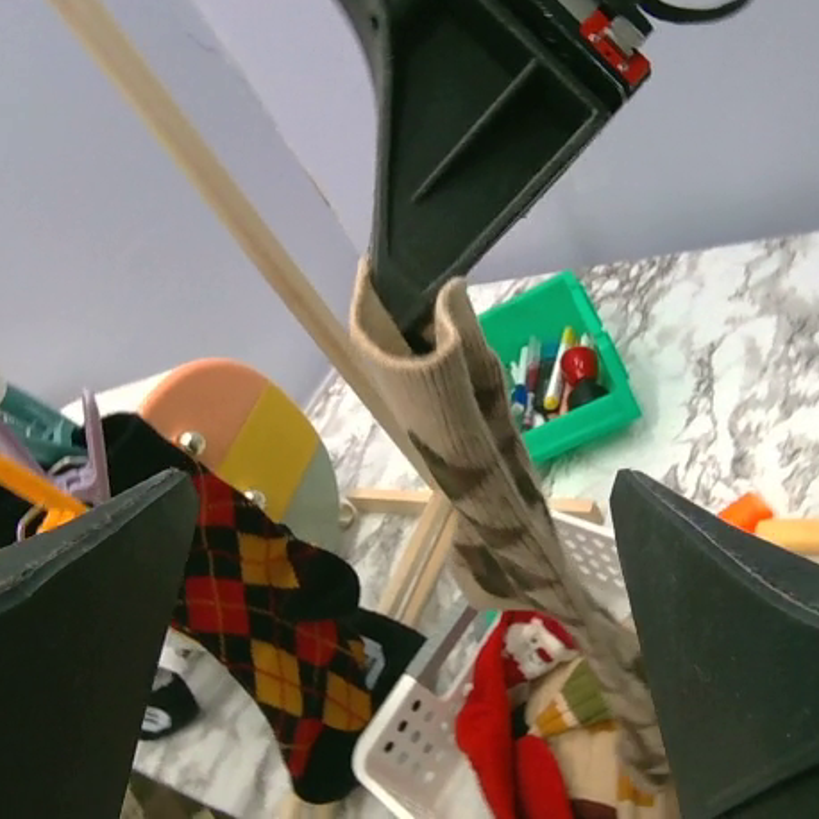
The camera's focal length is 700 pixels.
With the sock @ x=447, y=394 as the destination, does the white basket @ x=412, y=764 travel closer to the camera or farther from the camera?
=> closer
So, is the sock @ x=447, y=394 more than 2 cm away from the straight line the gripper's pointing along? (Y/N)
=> N
